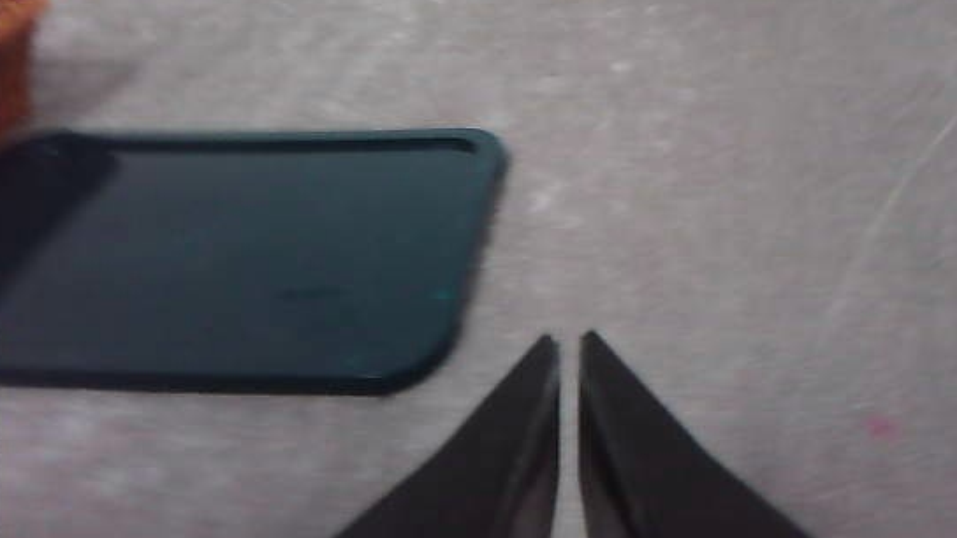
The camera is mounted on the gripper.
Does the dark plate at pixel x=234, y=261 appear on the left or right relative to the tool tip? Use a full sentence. Aligning the TCP with the dark plate at pixel x=234, y=261 requires a shift to the left.
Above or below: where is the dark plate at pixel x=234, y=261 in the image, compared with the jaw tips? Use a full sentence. The dark plate at pixel x=234, y=261 appears above the jaw tips in the image.
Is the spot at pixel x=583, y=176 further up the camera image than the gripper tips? Yes.
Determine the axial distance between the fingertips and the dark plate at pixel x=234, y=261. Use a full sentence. In the gripper's forward direction, the gap from the tips to the dark plate at pixel x=234, y=261 measures 18.9 centimeters.
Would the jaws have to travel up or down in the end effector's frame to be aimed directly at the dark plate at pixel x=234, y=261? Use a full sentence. To aim directly at the dark plate at pixel x=234, y=261, the end effector must shift, in its own frame, down.
